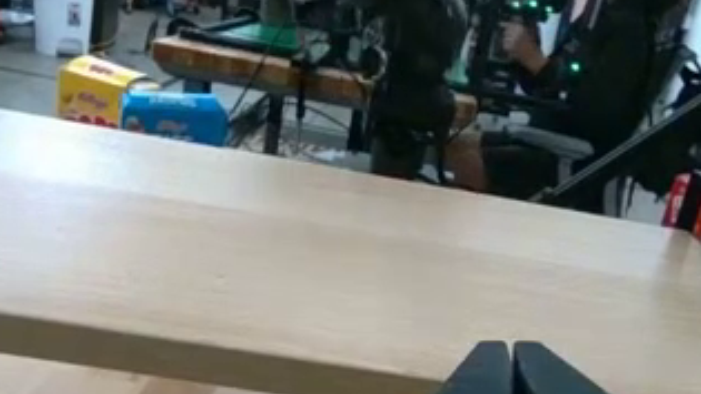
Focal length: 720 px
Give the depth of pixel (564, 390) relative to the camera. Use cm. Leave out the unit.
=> 8
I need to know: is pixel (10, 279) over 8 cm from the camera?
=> Yes.
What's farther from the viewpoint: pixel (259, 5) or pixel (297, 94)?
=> pixel (259, 5)
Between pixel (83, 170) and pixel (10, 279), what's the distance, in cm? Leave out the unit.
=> 11
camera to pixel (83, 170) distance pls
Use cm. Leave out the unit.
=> 30
